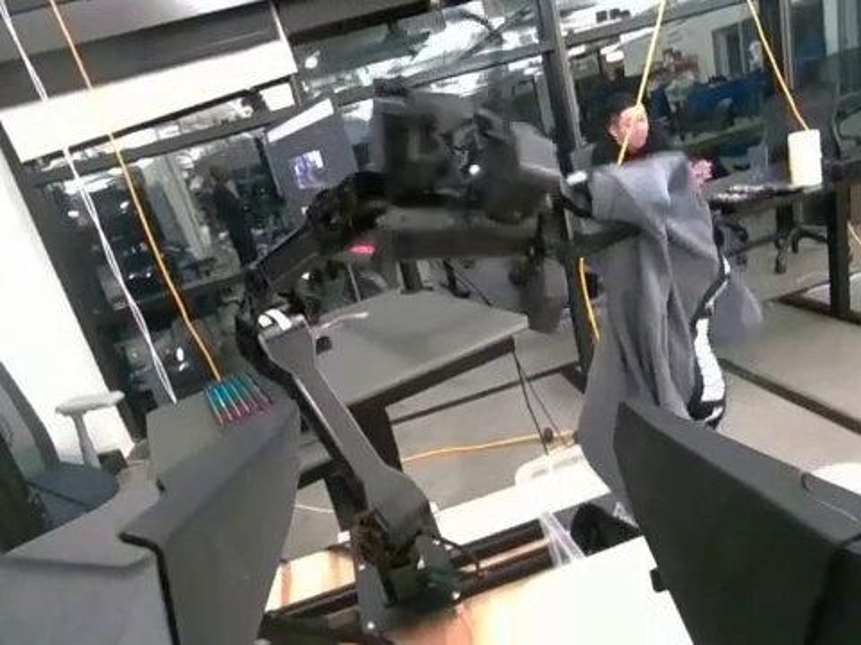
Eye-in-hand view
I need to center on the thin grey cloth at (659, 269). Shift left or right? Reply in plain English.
I'm going with right.
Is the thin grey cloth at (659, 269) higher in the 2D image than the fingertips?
Yes.
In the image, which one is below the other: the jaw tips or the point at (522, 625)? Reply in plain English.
The point at (522, 625) appears below the jaw tips in the image.
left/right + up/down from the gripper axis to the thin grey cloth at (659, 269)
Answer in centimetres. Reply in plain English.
The gripper should go 19.0 cm right and 7.4 cm down.
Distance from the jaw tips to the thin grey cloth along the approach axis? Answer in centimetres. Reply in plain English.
The thin grey cloth is 36.9 cm ahead.
